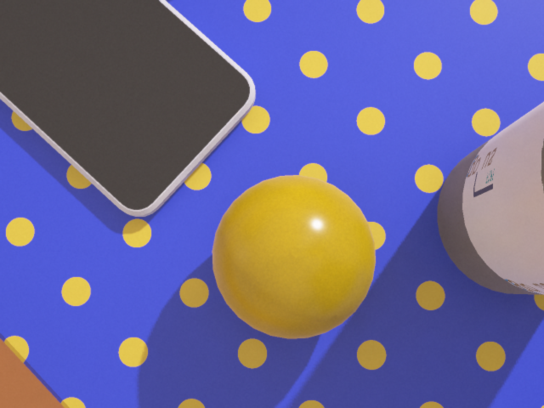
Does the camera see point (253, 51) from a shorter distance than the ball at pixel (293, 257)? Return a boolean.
False

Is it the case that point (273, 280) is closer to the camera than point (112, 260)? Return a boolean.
True

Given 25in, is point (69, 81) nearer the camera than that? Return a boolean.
True

